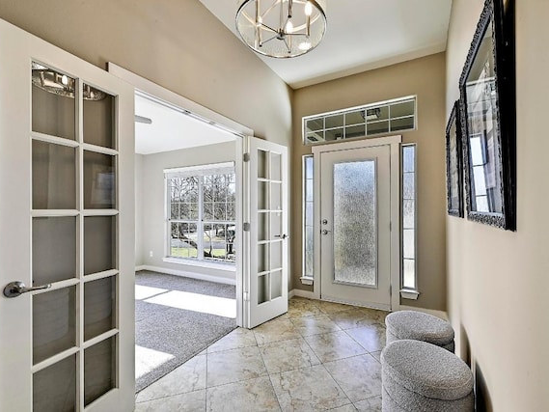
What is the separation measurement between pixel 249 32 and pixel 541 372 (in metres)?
2.04

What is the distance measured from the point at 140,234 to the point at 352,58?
542cm

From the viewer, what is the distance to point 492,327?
3.70 ft

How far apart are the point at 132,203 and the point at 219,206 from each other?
376cm

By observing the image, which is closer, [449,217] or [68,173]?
[68,173]

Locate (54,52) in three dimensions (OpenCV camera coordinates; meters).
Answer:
(-1.07, -0.75, 1.41)

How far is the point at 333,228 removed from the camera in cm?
373

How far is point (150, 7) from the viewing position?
2.01 metres

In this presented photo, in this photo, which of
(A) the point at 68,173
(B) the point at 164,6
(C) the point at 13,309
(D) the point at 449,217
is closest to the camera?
(C) the point at 13,309

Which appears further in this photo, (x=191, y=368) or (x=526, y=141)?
(x=191, y=368)

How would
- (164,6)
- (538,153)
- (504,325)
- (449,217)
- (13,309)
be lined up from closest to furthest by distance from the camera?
(538,153) < (504,325) < (13,309) < (164,6) < (449,217)

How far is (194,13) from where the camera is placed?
7.84 ft

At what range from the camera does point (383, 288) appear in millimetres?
3385

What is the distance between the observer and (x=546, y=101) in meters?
0.66

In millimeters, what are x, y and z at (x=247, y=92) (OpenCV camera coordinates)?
(-291, -1255, 3083)

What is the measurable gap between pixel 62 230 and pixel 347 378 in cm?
213

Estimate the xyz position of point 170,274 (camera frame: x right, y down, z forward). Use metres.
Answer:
(-2.11, 1.39, 5.76)

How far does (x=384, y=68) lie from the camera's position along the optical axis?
3383 millimetres

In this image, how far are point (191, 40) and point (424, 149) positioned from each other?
2.65m

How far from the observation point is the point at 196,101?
94.7 inches

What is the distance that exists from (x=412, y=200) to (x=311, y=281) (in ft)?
5.66

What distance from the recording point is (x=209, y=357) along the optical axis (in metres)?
2.46

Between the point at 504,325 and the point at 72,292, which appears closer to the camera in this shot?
the point at 504,325
